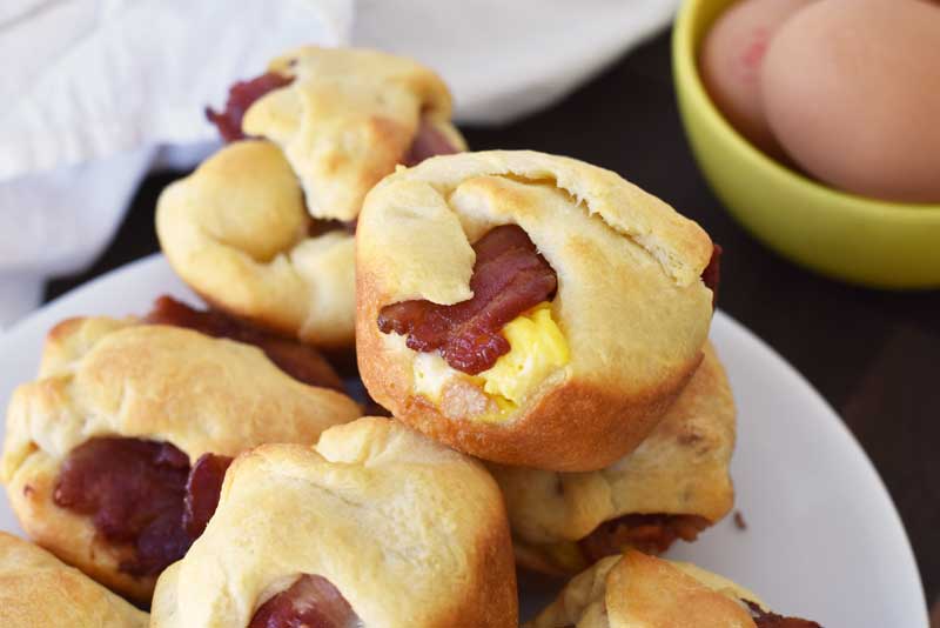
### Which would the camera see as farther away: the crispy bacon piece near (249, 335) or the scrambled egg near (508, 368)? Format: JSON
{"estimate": "crispy bacon piece"}

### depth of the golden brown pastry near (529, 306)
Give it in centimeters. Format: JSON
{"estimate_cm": 33.0}

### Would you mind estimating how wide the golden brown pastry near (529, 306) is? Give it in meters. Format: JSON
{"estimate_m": 0.070}

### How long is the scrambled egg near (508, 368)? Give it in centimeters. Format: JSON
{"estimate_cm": 3.0}

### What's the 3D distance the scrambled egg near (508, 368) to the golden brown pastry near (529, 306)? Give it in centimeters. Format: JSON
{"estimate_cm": 1.3}

